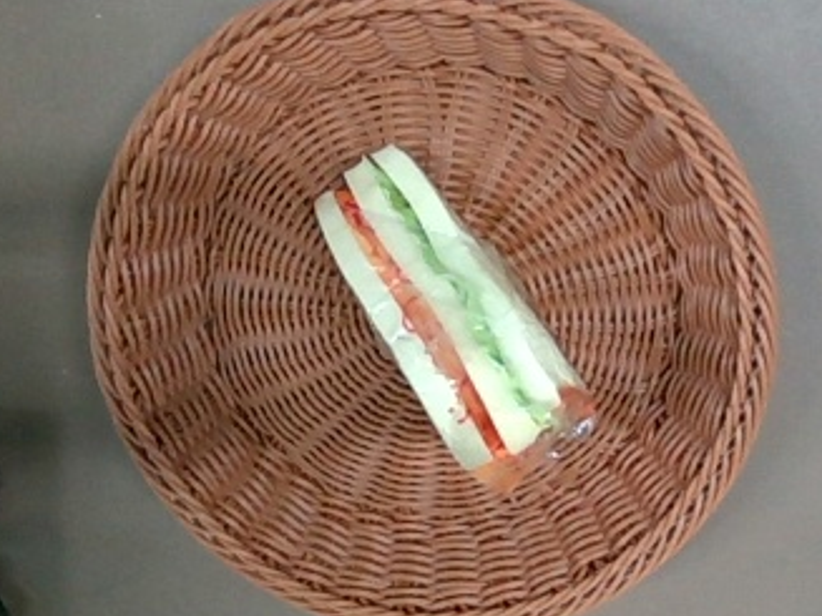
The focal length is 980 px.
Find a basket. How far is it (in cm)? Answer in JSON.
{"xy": [267, 418], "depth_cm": 47.4}
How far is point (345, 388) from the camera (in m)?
0.47
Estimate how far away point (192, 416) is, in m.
0.45
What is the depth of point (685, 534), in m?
0.43
